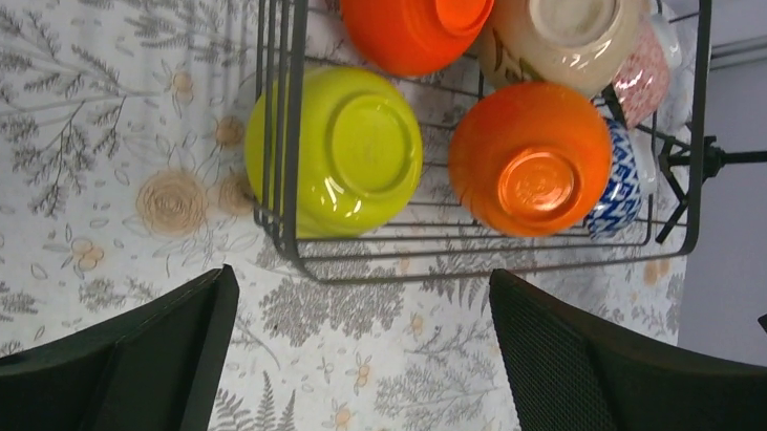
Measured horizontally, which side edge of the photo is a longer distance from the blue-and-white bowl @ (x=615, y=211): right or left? Left.
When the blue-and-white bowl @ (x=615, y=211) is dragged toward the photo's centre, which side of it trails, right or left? Right.
